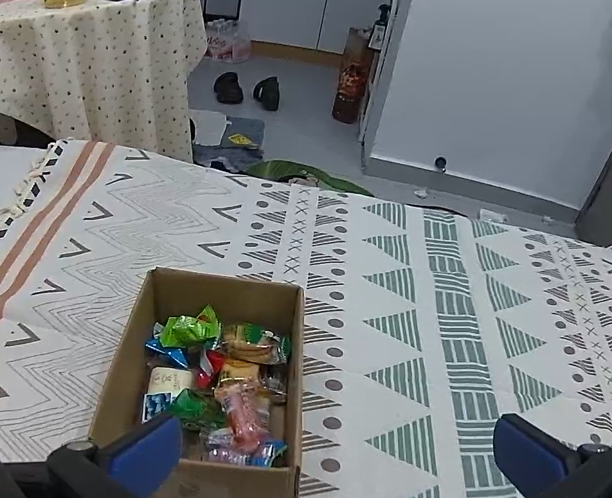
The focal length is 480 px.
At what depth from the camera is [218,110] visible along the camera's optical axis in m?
2.045

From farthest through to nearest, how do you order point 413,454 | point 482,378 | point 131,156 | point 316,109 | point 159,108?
point 316,109, point 159,108, point 131,156, point 482,378, point 413,454

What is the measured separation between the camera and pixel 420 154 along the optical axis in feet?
5.705

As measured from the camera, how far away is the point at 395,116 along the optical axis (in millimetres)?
1654

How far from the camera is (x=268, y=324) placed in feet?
1.582

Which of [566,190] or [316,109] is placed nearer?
[566,190]

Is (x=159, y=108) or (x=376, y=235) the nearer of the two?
(x=376, y=235)

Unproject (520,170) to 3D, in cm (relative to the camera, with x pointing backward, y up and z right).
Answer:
(-170.8, 32.2, 82.1)

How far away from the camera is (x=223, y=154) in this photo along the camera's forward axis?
1.731 metres

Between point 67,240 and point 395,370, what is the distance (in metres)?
0.476

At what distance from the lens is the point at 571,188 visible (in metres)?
1.717

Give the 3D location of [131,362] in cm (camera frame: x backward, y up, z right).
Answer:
(-40.2, -9.8, -15.8)

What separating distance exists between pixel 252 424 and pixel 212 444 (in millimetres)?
43

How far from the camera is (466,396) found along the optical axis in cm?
50.1

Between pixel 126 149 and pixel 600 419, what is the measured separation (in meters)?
0.845

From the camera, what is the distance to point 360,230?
28.21 inches

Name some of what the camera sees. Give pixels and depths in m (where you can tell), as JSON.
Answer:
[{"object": "cardboard box", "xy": [292, 350]}, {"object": "patterned blanket", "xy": [472, 312], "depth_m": 0.614}]

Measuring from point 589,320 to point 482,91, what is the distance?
3.764 feet
